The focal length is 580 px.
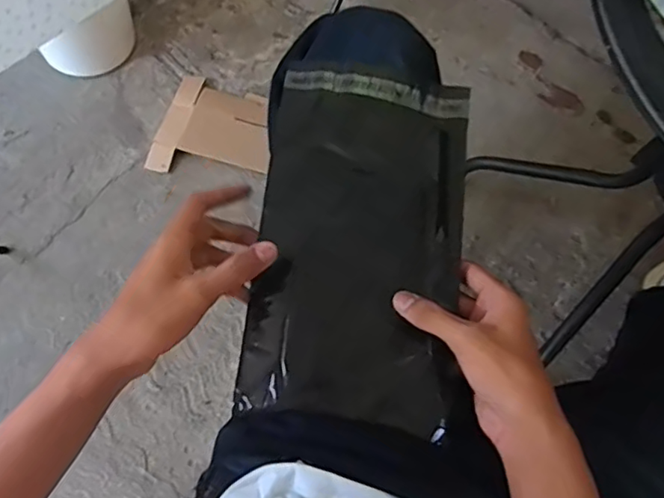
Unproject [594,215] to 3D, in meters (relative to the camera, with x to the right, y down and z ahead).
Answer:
(0.531, -0.068, 1.186)

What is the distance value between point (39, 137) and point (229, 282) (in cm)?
92.1

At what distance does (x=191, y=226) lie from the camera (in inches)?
17.38

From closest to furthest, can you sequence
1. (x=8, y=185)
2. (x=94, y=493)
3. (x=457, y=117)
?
(x=457, y=117), (x=94, y=493), (x=8, y=185)

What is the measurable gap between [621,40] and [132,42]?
1020mm

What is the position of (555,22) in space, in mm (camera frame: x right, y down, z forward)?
(529, -534, 1381)

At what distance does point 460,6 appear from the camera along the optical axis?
4.431 feet

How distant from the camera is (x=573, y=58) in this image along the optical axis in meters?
1.324

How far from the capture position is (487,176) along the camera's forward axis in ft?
3.807

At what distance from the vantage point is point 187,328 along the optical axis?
1.335 ft

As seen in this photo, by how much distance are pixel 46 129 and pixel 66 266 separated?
0.300m

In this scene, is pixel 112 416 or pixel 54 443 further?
pixel 112 416

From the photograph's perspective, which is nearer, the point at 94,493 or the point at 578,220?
the point at 94,493

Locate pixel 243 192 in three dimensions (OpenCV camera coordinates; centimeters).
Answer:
(-7.5, -4.8, 48.6)

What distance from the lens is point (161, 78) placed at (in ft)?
4.012

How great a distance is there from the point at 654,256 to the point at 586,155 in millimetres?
249

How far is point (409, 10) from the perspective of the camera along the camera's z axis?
54.07 inches

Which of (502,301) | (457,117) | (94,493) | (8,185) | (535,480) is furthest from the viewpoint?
(8,185)

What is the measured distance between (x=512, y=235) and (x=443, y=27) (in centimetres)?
53.4

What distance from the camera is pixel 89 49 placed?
1.172 m

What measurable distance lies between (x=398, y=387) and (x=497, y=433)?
0.076m

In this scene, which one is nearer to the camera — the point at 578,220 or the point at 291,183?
the point at 291,183

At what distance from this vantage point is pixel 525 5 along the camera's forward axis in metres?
1.400
